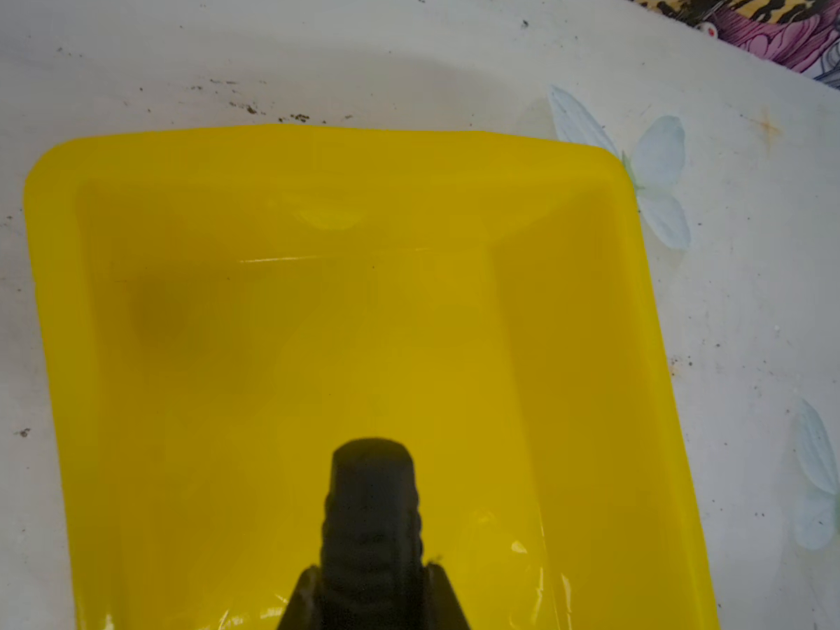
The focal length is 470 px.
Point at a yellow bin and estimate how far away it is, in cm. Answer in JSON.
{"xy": [298, 289], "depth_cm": 19.2}
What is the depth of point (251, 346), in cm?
18.3
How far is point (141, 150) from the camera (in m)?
0.113
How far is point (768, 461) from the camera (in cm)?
28.3
